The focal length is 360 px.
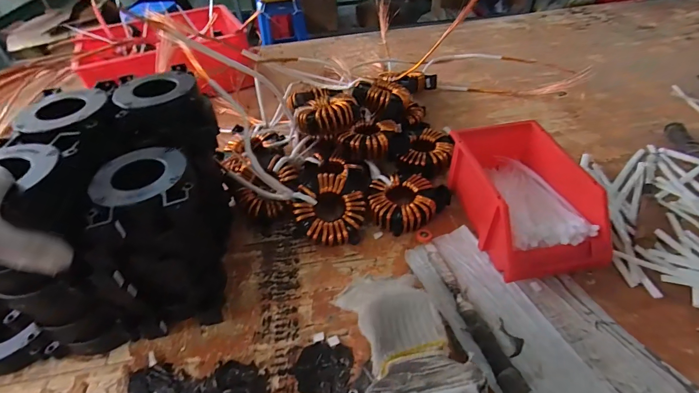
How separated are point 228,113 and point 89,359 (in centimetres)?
63.1

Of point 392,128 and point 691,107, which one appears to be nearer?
point 392,128

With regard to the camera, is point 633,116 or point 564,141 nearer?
point 564,141

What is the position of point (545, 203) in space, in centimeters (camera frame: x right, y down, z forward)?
(30.4, 1.1, 55.9)

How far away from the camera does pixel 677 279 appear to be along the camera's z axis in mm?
525

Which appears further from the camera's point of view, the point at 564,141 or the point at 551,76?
the point at 551,76

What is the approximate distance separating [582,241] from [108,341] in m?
0.66

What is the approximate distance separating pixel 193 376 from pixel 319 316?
173 millimetres

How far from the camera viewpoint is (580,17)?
4.735 feet

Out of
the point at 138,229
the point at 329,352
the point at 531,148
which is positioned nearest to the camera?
the point at 138,229

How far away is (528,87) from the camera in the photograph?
3.145 feet

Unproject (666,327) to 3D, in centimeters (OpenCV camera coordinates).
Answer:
(41.5, 17.2, 47.2)

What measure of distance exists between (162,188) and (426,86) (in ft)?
2.27

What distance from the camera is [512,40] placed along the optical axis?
1257 millimetres

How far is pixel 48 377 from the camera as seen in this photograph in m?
0.47

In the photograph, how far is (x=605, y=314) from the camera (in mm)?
486

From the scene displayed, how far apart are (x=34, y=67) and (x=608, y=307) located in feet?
5.36

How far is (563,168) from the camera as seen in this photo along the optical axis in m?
0.58

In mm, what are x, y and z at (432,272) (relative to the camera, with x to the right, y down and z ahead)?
(125, 114, 541)

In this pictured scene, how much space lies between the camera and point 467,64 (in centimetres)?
109.3

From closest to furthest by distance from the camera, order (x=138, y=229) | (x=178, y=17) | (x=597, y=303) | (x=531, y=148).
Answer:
(x=138, y=229) → (x=597, y=303) → (x=531, y=148) → (x=178, y=17)

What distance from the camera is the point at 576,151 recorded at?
76.4cm

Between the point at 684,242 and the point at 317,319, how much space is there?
1.988 ft
